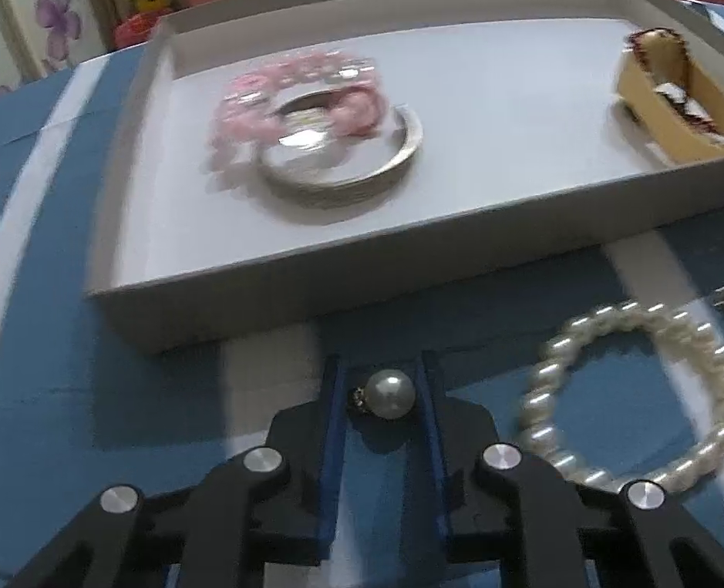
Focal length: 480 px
Is pixel (459,538) at less than 13cm from the camera?
Yes
What's the distance from my viewpoint to pixel (115,250)? No need to be exact.
14cm
Calculate the distance from pixel (424,307) to pixel (459,538). No need to be exact.
8cm
